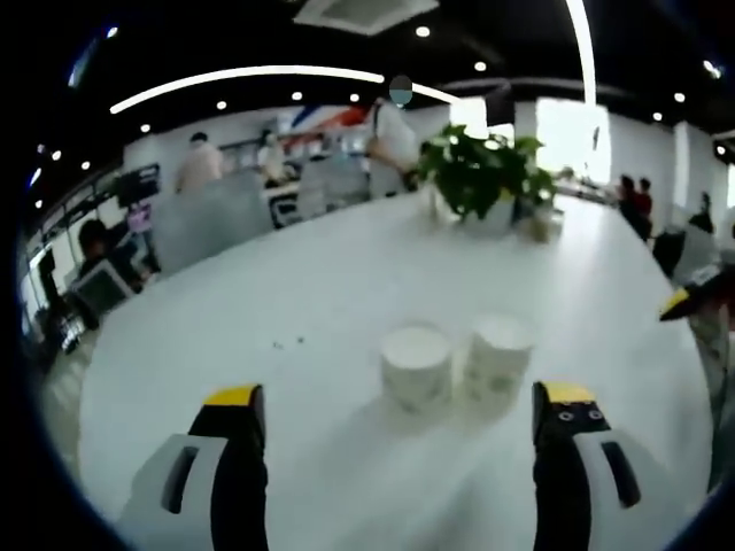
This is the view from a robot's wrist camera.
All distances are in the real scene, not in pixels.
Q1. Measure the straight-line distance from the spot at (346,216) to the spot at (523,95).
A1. ~198.3 inches

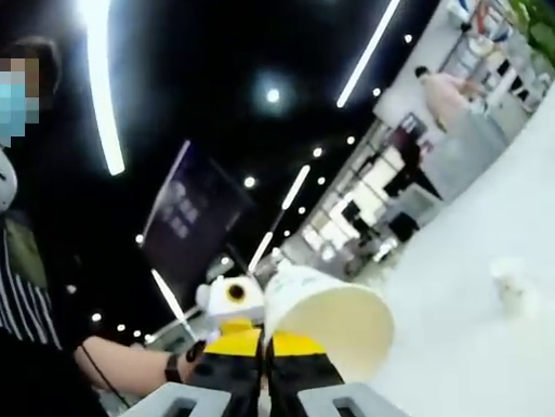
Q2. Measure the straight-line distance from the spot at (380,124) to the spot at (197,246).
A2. ~222.7 inches

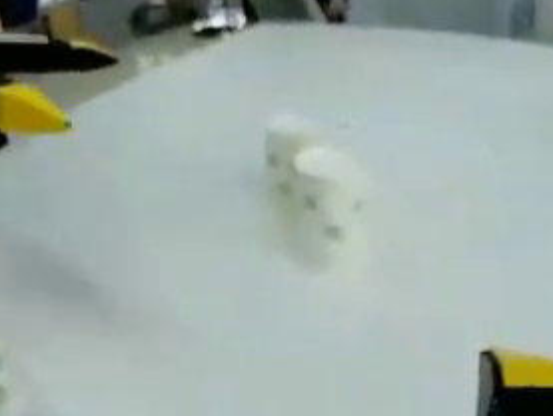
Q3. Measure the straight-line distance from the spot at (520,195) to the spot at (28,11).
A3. ~231.0 inches

